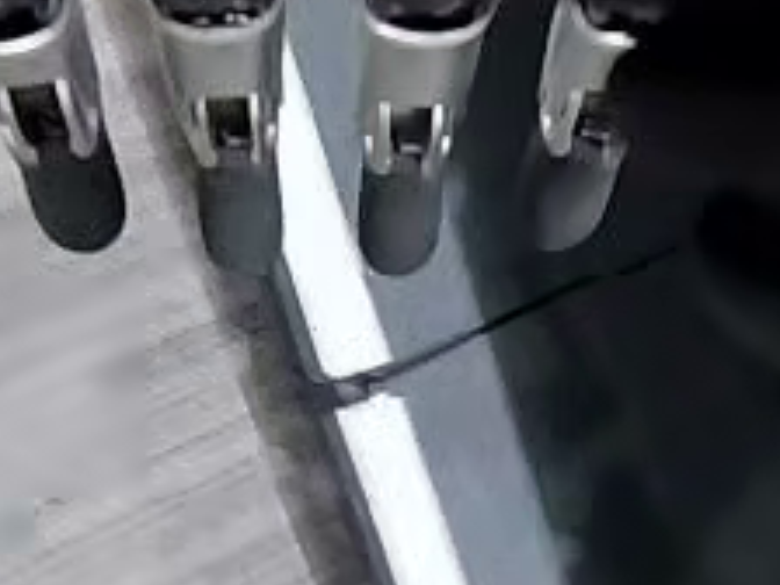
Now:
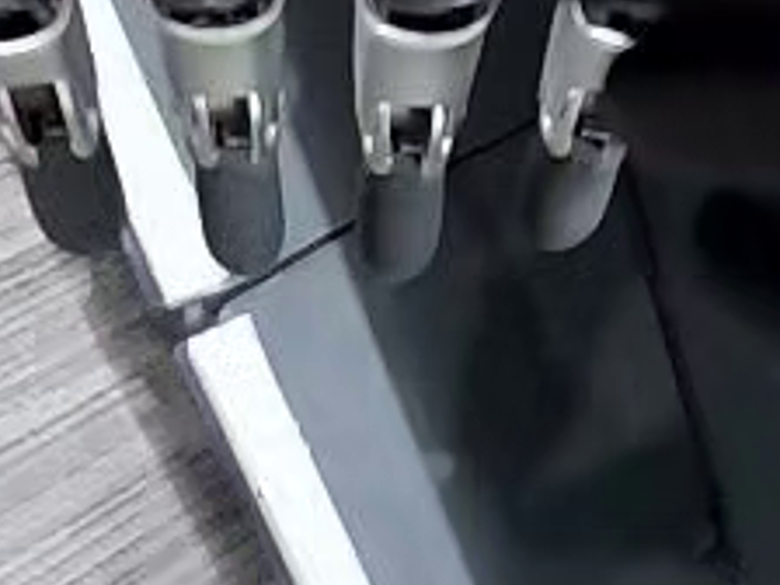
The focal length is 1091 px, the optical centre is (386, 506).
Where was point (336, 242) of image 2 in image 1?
[482, 328]
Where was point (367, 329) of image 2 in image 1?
[505, 411]
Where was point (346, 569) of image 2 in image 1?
out of view
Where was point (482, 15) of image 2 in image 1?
on the gripper
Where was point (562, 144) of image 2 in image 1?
on the gripper
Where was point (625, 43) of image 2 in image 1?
on the gripper
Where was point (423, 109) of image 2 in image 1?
on the gripper
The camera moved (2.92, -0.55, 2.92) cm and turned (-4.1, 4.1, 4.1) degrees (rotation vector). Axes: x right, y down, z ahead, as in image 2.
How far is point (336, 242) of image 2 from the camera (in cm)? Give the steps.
In image 1: (482, 328)
Lens distortion: small
Corrected for the turn = (482, 328) rotated by (4.1, -4.1, -4.1) degrees = (389, 244)
Disparity in x = 389 - 336 = 53 px
Pixels from centre = 389 - 386 = 3 px
Depth = (focal length * move right - pixels from centre * move ahead) / disparity = (1091 * 2.92 - 3 * 2.92) / 53 = (3185.72 - 8.76) / 53 = 3176.96 / 53 = 59.9 cm
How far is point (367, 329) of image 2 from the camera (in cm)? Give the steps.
In image 1: (505, 411)
Lens distortion: small
Corrected for the turn = (505, 411) rotated by (4.1, -4.1, -4.1) degrees = (417, 327)
Disparity in x = 417 - 367 = 50 px
Pixels from centre = 417 - 386 = 31 px
Depth = (focal length * move right - pixels from centre * move ahead) / disparity = (1091 * 2.92 - 31 * 2.92) / 50 = (3185.72 - 90.52) / 50 = 3095.2 / 50 = 61.9 cm
